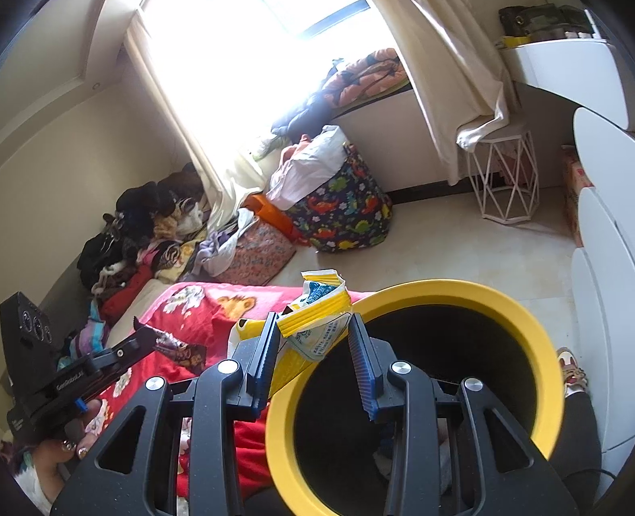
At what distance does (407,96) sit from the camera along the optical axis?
99.0cm

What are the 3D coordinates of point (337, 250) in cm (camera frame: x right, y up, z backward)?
(11.0, 4.4, -137.0)

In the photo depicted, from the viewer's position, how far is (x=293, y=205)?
1.201 meters

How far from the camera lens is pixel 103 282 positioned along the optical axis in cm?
126.7

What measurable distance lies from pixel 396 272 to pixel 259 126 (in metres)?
1.538

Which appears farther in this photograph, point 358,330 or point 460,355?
point 460,355

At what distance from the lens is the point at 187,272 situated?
5.292 ft

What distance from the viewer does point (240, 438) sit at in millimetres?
225

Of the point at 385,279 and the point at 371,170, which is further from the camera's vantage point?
the point at 371,170

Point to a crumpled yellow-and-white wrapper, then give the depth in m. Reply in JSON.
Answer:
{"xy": [316, 317], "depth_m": 0.109}

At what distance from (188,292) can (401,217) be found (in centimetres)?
116.4

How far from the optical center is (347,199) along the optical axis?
1.142m

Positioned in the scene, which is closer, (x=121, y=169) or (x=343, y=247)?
(x=343, y=247)

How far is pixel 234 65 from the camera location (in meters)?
1.474

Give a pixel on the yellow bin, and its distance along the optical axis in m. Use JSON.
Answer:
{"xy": [457, 289], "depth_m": 0.227}

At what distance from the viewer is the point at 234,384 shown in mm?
73

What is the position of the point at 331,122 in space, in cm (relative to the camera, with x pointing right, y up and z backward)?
(8.4, 78.0, -126.7)

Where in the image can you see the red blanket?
(207,313)

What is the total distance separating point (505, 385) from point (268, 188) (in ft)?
5.945

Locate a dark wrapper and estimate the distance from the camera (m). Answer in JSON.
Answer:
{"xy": [181, 349], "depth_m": 0.181}

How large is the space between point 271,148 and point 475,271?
1.498 metres
